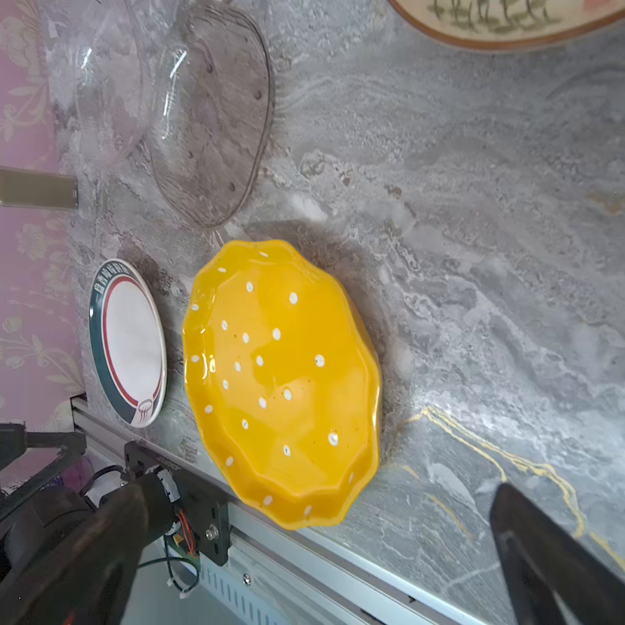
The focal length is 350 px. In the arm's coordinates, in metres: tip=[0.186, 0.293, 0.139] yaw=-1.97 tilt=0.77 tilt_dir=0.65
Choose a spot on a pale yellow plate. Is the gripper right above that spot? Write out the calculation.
Pale yellow plate: at (480, 24)
Where the gripper would land: (459, 382)
Error right in the picture ~ 0.009 m
Error up in the picture ~ 0.155 m
Picture right, in the arm's axes = (cos(yaw), sin(yaw)) = (cos(-1.97), sin(-1.97)) = (-0.389, -0.921)
Picture up, in the arm's axes = (-sin(yaw), cos(yaw)) = (0.921, -0.389)
Move = error right * picture right + error up * picture up = 0.009 * (-0.389, -0.921) + 0.155 * (0.921, -0.389) = (0.139, -0.069) m
Goal = tip + move = (0.186, 0.293) + (0.139, -0.069) = (0.325, 0.224) m
Distance to move = sqrt(0.139**2 + (-0.069)**2) = 0.155 m
Lined up (within 0.02 m)? 0.155 >= 0.02, so no
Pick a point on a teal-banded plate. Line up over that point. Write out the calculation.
Teal-banded plate: at (126, 330)
Where the gripper would land: (459, 382)
Error right in the picture ~ -0.383 m
Error up in the picture ~ -0.017 m, ignoring height (the point only appears above the landing spot because of the viewpoint)
Picture right, in the arm's axes = (cos(yaw), sin(yaw)) = (cos(-1.97), sin(-1.97)) = (-0.389, -0.921)
Picture up, in the arm's axes = (-sin(yaw), cos(yaw)) = (0.921, -0.389)
Move = error right * picture right + error up * picture up = -0.383 * (-0.389, -0.921) + (-0.017) * (0.921, -0.389) = (0.133, 0.359) m
Goal = tip + move = (0.186, 0.293) + (0.133, 0.359) = (0.319, 0.652) m
Distance to move = sqrt(0.133**2 + 0.359**2) = 0.383 m
Lined up before the move (within 0.02 m)? 0.383 >= 0.02, so no
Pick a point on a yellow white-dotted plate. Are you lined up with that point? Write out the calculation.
Yellow white-dotted plate: at (283, 376)
Where the gripper would land: (459, 382)
Error right in the picture ~ -0.124 m
Error up in the picture ~ -0.020 m
Picture right, in the arm's axes = (cos(yaw), sin(yaw)) = (cos(-1.97), sin(-1.97)) = (-0.389, -0.921)
Picture up, in the arm's axes = (-sin(yaw), cos(yaw)) = (0.921, -0.389)
Move = error right * picture right + error up * picture up = -0.124 * (-0.389, -0.921) + (-0.020) * (0.921, -0.389) = (0.030, 0.122) m
Goal = tip + move = (0.186, 0.293) + (0.030, 0.122) = (0.216, 0.415) m
Distance to move = sqrt(0.030**2 + 0.122**2) = 0.126 m
Lined up (within 0.02 m)? 0.126 >= 0.02, so no
